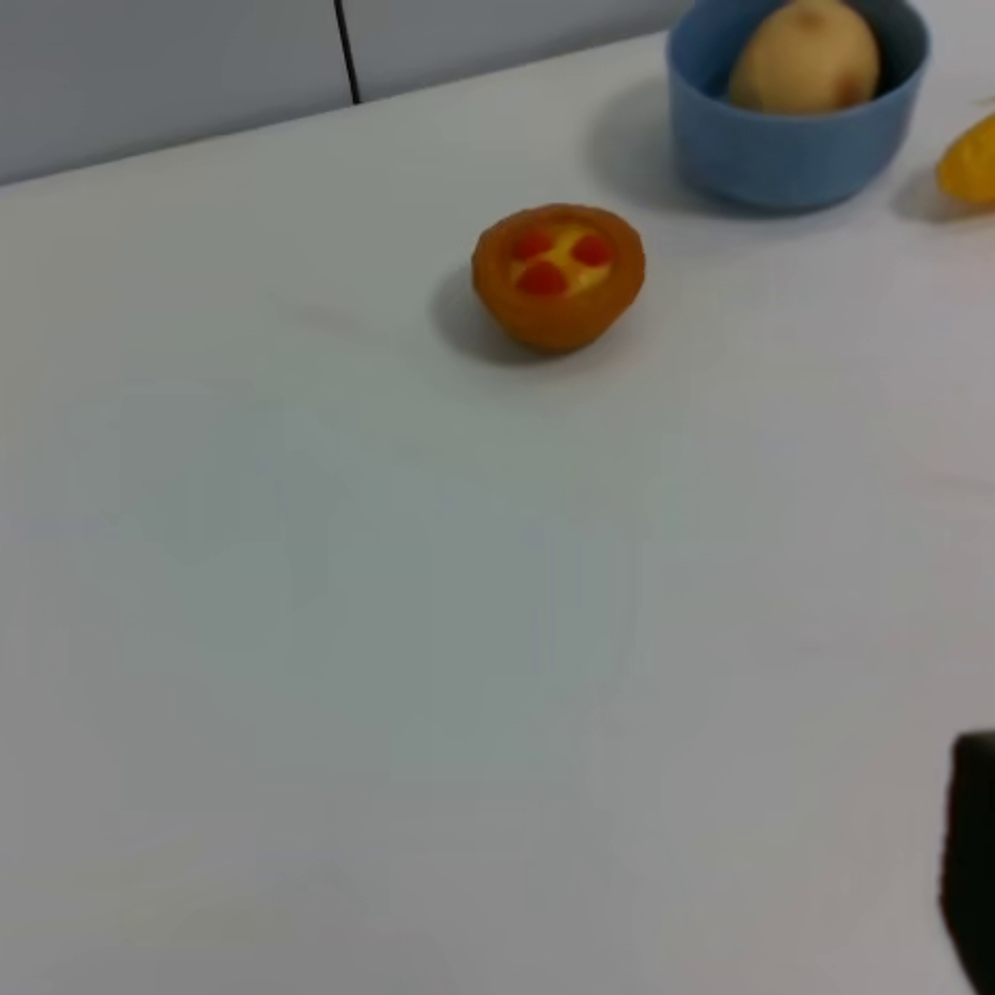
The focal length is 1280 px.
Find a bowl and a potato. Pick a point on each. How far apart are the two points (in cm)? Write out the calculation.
Bowl: pixel (763, 159), depth ≈ 57.4 cm
Potato: pixel (810, 58), depth ≈ 57.0 cm
Difference in the image plane ≈ 4.7 cm
Depth difference = 57.4 - 57.0 = 0.4 cm
Total distance = √(difference in the image plane² + depth difference²) = √(4.7² + 0.4²) = 4.7 cm
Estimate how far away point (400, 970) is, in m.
0.394
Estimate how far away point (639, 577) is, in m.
0.484
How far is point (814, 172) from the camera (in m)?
0.577
